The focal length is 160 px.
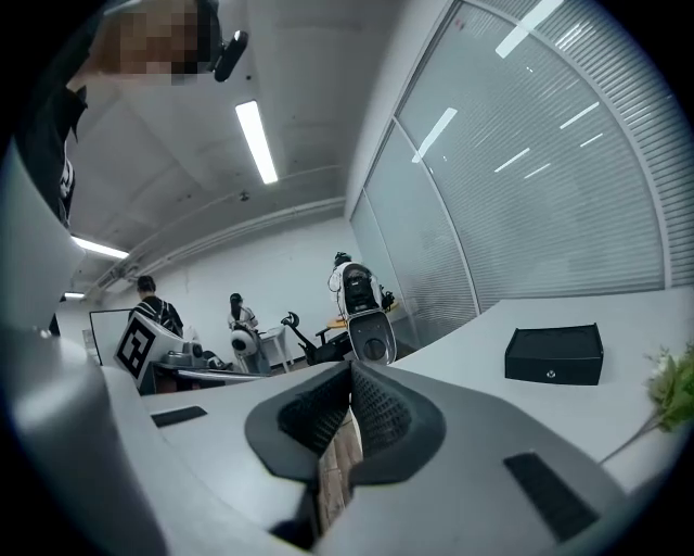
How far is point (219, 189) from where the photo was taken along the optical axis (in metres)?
2.501

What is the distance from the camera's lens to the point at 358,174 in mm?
2188

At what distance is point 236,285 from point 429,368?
11.646ft

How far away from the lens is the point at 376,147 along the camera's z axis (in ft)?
4.936

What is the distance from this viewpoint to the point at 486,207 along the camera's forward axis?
76.0cm

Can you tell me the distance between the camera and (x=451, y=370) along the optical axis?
0.455 metres

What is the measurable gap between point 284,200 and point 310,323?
8.533ft

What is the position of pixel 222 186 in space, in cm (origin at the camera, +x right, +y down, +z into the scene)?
(-246.5, -184.3, 247.9)

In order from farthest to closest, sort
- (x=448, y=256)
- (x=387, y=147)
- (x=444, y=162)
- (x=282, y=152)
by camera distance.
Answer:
(x=282, y=152) > (x=387, y=147) > (x=448, y=256) > (x=444, y=162)

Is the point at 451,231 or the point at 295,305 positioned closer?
the point at 451,231

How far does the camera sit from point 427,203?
1.220 metres

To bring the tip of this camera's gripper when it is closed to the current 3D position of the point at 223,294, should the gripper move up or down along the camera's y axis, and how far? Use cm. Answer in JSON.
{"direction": "down", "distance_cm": 22.9}

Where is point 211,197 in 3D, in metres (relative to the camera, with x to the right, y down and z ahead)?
(-2.804, -1.711, 2.567)

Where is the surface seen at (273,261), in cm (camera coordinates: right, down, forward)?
(-151.1, -39.6, 310.2)

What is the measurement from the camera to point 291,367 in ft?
9.222

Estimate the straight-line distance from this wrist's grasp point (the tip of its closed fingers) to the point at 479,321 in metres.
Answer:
0.886

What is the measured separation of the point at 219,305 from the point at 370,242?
10.595ft

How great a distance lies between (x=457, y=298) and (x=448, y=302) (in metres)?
0.125

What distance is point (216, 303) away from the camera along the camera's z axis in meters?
2.859

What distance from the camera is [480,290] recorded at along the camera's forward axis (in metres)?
0.962

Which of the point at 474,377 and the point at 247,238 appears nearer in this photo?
the point at 474,377

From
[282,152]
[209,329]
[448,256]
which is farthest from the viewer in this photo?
[209,329]

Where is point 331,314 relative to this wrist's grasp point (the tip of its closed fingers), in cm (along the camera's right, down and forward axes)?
(-34.8, 59.1, 302.4)

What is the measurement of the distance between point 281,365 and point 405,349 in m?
2.233

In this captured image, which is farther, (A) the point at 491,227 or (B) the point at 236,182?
(B) the point at 236,182

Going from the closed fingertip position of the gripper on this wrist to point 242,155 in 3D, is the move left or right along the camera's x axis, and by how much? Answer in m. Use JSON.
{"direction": "left", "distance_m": 1.795}

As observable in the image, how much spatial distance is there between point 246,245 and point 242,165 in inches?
61.21
